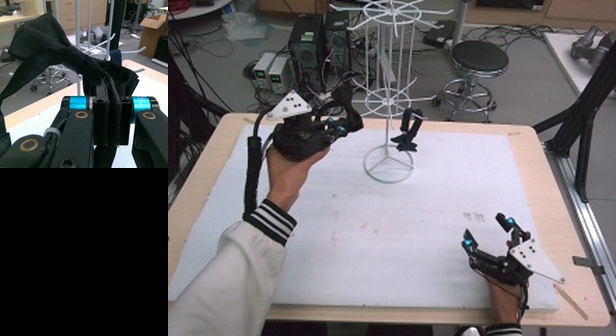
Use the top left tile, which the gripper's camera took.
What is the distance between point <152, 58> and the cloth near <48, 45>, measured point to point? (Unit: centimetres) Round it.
234
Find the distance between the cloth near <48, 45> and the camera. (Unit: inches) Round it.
4
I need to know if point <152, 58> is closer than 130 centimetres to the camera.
nope
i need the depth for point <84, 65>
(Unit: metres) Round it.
0.10
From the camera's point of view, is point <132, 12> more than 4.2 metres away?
nope
